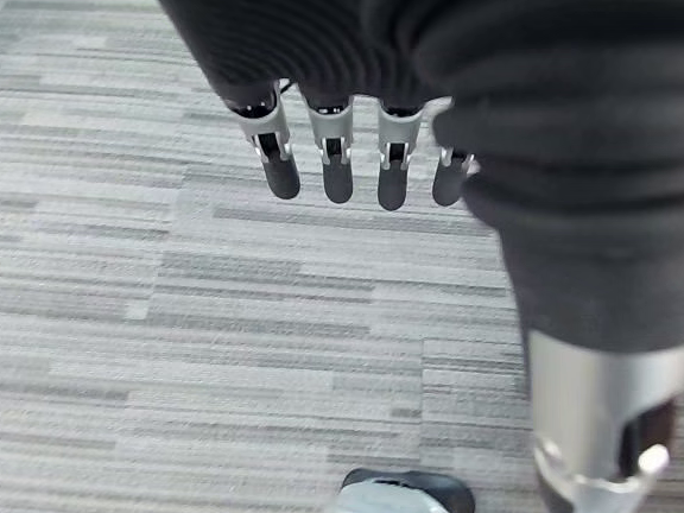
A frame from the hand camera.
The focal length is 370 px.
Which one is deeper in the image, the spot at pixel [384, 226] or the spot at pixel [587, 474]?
the spot at pixel [384, 226]
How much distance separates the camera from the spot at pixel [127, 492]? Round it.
47 cm
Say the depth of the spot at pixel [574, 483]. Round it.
8 cm
